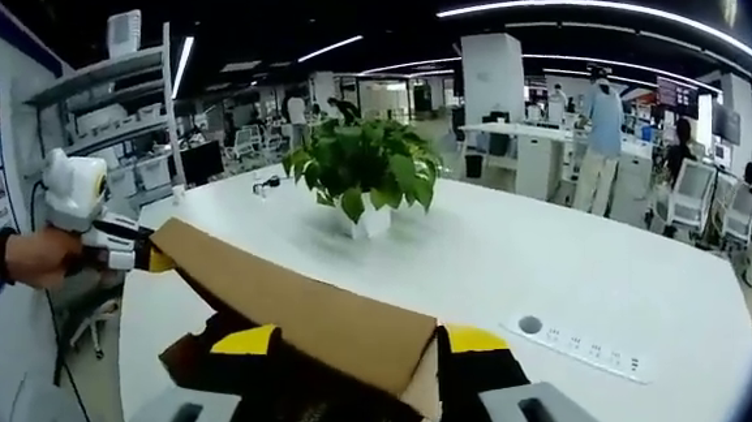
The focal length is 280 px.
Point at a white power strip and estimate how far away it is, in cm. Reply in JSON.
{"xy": [558, 343], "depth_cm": 29.7}
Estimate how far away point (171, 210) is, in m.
1.09
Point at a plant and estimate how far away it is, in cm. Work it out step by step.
Location: (378, 158)
Opposite edges: (360, 217), (362, 121)
Size in the image = √((362 - 360)² + (217 - 121)²) = 96 px
Actual size ≈ 19.5 cm
Distance = focal length × actual size / size in the image = 280 × 19.5 / 96 = 56.9 cm
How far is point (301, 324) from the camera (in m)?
0.11
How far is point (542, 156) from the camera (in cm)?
238.6
